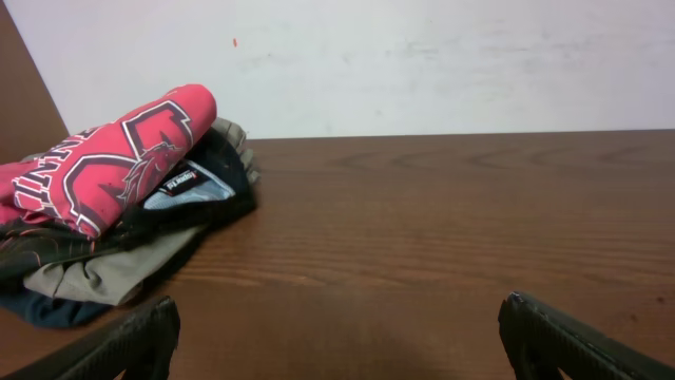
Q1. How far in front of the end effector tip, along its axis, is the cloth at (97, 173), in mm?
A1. 190

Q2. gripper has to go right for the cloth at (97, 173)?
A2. No

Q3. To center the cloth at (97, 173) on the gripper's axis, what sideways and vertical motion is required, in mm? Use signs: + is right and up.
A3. [-203, -40]

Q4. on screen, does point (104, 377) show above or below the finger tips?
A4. Below

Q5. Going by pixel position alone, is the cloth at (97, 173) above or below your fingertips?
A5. Above

